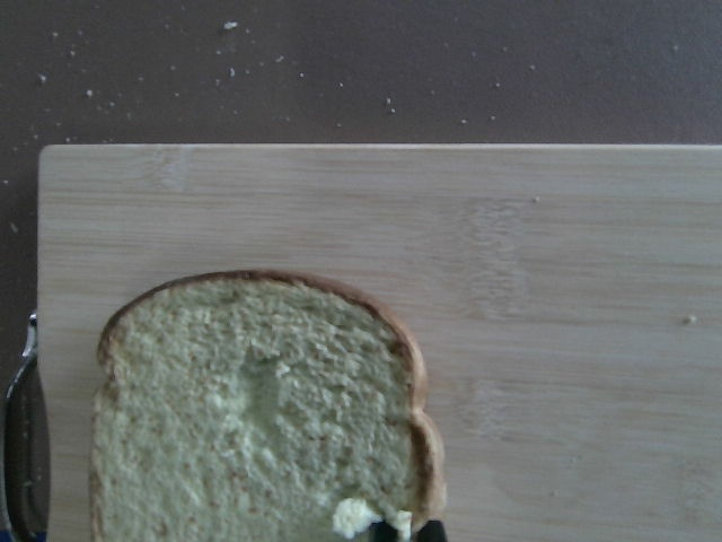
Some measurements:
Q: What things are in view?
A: A slice of bread, a wooden board, crumbs, a brown surface and part of a shiny metal object are in view.
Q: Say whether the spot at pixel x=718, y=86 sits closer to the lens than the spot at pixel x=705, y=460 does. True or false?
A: false
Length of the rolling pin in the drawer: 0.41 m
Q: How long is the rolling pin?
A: 0.41 m
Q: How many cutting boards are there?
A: There is one cutting board.
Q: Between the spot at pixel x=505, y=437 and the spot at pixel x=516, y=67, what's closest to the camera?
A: the spot at pixel x=505, y=437
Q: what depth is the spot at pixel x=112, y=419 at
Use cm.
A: 14.8 centimetres
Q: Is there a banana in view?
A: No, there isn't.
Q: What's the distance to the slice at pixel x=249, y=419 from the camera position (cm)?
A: 14.3 centimetres
